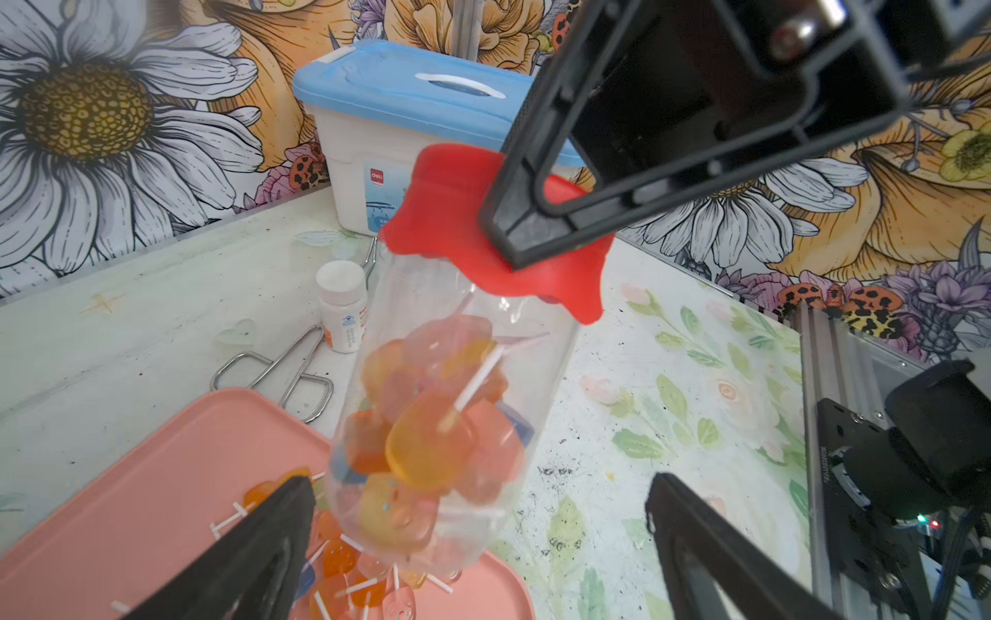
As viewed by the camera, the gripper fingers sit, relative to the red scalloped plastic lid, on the right.
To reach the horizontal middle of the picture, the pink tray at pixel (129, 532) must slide right.
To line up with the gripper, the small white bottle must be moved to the right in this image.
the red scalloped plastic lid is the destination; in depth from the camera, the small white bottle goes closer
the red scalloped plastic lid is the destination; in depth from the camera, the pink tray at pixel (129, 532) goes closer
